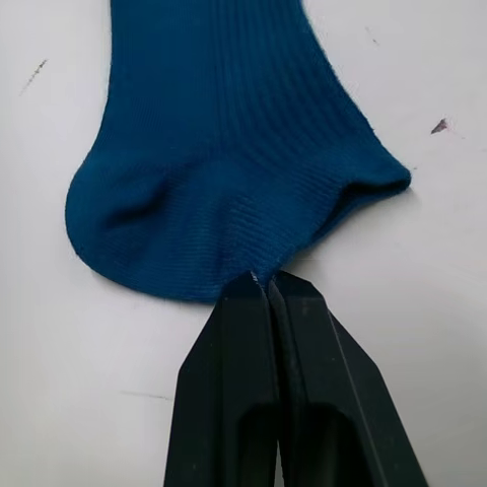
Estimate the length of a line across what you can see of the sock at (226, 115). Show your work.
Real span ≈ 9.1 cm
Edge pixels: (66, 217), (323, 55)
Span in the image = √((323 − 66)² + (217 − 55)²) = 304 px
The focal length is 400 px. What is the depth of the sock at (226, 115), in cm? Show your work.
Depth = focal length × real span / span in the image = 400 × 9.1 / 304 = 12.0 cm
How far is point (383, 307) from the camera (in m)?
0.092
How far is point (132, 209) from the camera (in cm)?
11.2
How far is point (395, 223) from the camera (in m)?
0.098
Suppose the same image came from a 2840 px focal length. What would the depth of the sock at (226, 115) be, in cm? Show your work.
Depth = focal length × real span / span in the image = 2840 × 9.1 / 304 = 85.0 cm
